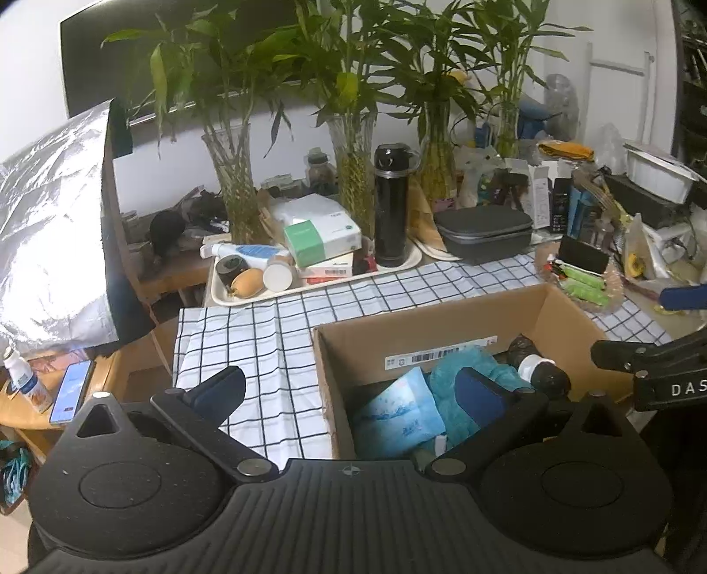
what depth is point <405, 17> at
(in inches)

18.9 inches

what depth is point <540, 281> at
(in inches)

23.0 inches

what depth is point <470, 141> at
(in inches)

46.7 inches

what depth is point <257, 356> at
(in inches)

19.0 inches

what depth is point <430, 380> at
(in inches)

12.7 inches

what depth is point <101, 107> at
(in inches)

19.4 inches

